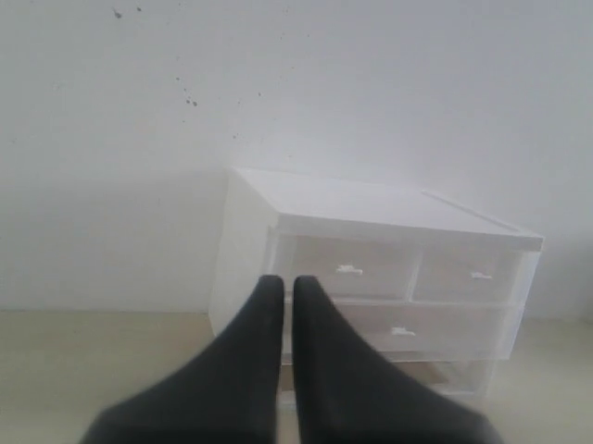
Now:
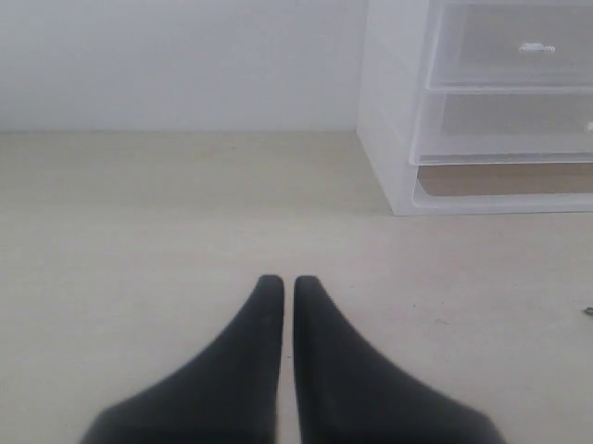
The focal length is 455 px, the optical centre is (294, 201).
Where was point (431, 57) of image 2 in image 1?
[274, 271]
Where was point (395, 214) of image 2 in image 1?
hidden
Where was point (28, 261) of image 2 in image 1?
out of view
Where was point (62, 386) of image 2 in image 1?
out of view
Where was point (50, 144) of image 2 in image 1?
out of view
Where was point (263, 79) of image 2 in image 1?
[125, 264]
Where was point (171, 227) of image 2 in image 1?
out of view
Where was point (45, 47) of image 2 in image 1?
out of view
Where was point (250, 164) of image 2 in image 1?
[100, 352]
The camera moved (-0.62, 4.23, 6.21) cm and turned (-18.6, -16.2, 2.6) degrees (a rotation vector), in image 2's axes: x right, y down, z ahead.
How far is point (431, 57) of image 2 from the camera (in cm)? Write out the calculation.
In image 1: (274, 271)
Lens distortion: small
Without the rotation = (274, 271) rotated by (18.6, 16.2, -2.6) degrees = (406, 119)
Disparity in y = 119 − 57 = 62 px
Pixels from centre = 119 − 201 = -82 px
Depth = (focal length × move down − pixels from centre × move ahead) ÷ disparity = (455 × 4.23 − (-82) × 6.21) ÷ 62 = (1924.65 − (-509.22)) ÷ 62 = 2433.87 ÷ 62 = 39.3 cm
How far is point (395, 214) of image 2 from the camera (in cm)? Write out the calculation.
In image 1: hidden, so can't triangulate
Depth ≈ 49.0 cm
